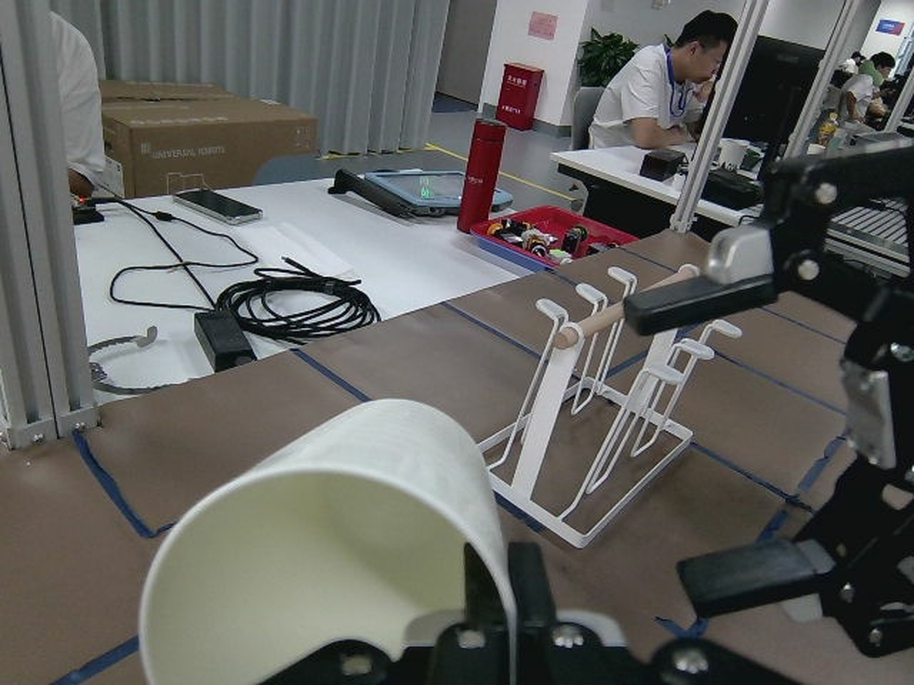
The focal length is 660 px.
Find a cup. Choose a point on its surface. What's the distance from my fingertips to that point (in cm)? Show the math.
Where the fingertips would meet: pixel (511, 582), depth: about 16.0 cm
Cup: pixel (332, 543), depth: about 20.5 cm
Forward = object depth - fingertip depth = 20.5 - 16.0 = 4.5 cm
Right of the fingertips: about -5.2 cm
Down from the fingertips: about 0.4 cm
Total distance = sqrt(forward^2 + right^2 + down^2) = sqrt(4.5^2 + (-5.2)^2 + 0.4^2) = 6.9 cm
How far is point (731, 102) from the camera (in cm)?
122.3
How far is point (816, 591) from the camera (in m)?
0.205
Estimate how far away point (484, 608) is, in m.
0.127
